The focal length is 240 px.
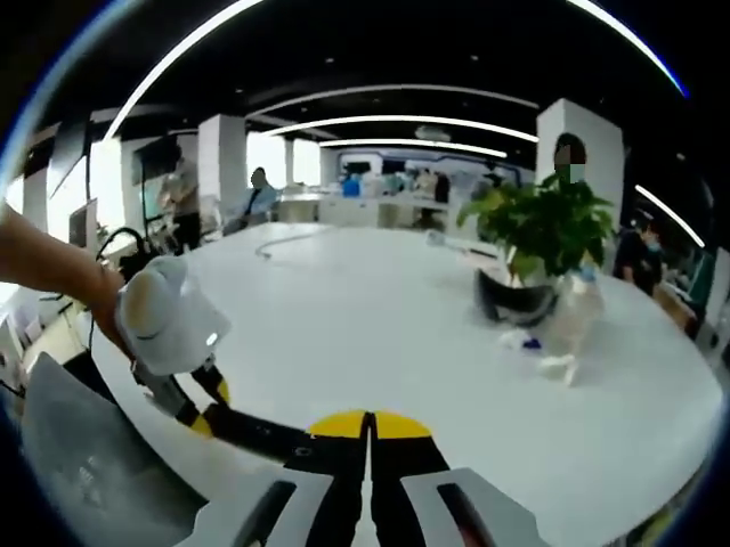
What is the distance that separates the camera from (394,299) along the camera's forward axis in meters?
0.502

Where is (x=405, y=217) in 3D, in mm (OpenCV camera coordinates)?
(626, -1262, 3719)

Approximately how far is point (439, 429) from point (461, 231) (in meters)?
2.616

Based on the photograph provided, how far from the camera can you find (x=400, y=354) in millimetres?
346

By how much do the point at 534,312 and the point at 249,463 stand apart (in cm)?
49.5

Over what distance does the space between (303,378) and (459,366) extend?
21.6 cm

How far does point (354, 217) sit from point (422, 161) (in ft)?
9.491

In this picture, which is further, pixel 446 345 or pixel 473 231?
pixel 473 231

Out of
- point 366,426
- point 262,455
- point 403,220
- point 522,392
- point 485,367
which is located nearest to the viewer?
point 366,426

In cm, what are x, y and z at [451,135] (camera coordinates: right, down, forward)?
(178.8, -340.0, 406.2)

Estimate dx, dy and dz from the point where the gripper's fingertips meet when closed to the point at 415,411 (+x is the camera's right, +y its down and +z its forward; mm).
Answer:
(46, 80, 125)

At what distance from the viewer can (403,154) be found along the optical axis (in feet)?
14.863

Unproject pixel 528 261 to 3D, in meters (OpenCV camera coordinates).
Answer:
(0.313, -0.065, 0.388)

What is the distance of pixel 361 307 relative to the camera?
469 millimetres

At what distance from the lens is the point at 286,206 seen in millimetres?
3374

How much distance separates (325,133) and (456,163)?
3.018 meters

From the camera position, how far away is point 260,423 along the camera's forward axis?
21.7 cm

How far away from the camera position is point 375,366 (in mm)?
323

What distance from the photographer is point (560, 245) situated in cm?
33.6

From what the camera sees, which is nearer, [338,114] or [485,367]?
[485,367]

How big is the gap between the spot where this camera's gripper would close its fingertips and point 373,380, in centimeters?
18.1

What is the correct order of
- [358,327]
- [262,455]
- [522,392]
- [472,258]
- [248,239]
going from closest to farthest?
[262,455] < [522,392] < [358,327] < [472,258] < [248,239]

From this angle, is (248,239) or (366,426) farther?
(248,239)

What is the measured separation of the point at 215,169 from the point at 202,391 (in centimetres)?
440.6

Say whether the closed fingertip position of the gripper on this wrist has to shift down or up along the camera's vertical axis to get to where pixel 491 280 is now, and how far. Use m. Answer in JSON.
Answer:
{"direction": "up", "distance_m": 0.085}

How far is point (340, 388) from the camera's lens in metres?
0.286

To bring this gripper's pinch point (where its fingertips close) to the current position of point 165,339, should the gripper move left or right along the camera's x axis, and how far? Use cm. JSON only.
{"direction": "left", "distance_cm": 12.5}
